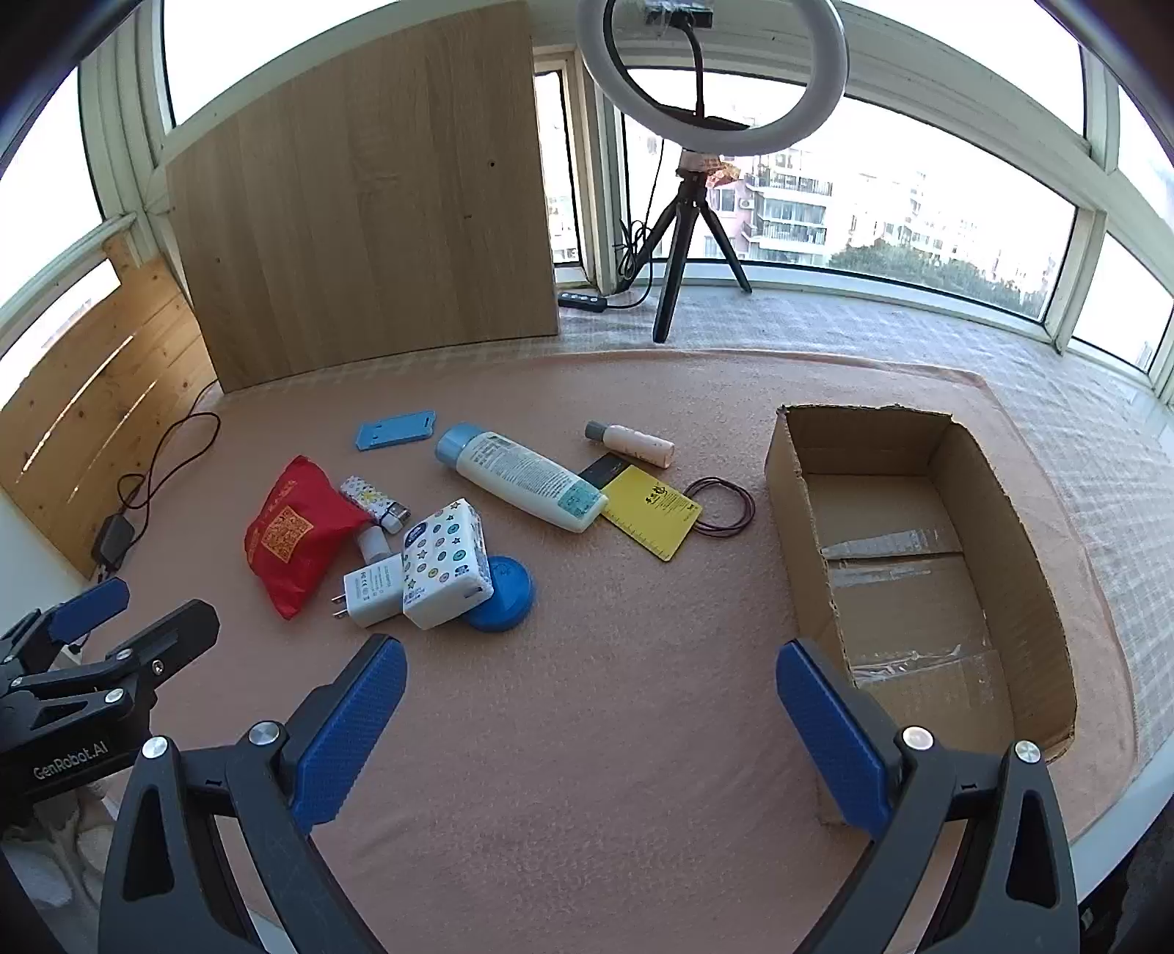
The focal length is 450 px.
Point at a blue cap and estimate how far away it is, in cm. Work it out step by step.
Location: (458, 435)
Edge pixels: (440, 461), (470, 423)
Size in the image = sqrt((470 - 440)**2 + (461 - 423)**2) = 48 px
True size ~ 3.9 cm
Depth = focal length * true size / size in the image = 450 * 3.9 / 48 = 36.6 cm
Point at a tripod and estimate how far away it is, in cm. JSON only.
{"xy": [690, 203], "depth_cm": 39.9}
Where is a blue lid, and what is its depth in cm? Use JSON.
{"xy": [511, 601], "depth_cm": 26.7}
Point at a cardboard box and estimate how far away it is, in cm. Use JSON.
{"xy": [919, 584], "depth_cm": 25.0}
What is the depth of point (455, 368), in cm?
46.1
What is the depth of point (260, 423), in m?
0.46
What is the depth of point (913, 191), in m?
0.41
